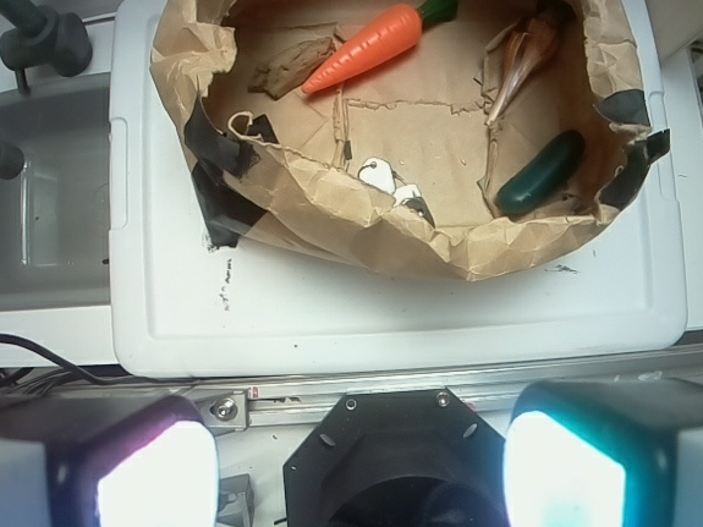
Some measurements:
> Is the wood chip @ (292, 61) or pixel (199, 71) the nearer one?
pixel (199, 71)
> Pick the nearer of pixel (428, 268) and pixel (474, 330).
pixel (428, 268)
> What's the range from the camera to pixel (512, 362)?
0.277 m
